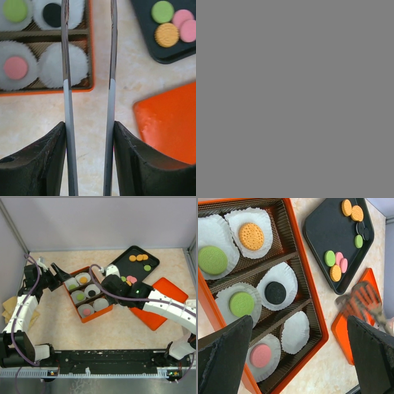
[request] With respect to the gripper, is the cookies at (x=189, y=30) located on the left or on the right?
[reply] right
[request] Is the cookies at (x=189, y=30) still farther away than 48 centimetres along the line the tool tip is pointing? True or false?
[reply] false
